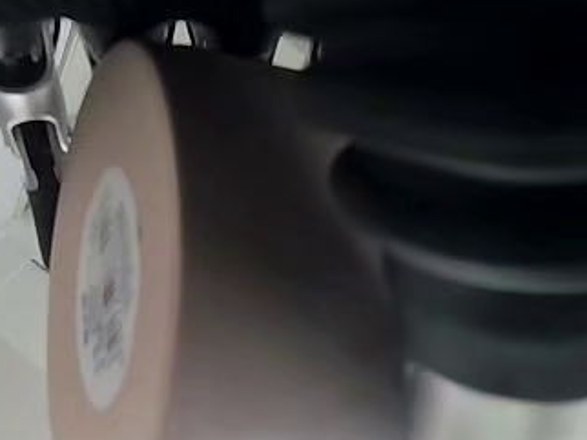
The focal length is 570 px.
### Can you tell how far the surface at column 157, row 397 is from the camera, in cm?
7 cm

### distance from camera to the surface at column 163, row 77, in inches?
3 in

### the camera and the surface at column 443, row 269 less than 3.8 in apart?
Yes

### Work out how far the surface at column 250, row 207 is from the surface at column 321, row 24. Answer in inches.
1 in

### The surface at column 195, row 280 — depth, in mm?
70 mm

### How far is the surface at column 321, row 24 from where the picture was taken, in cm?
6 cm

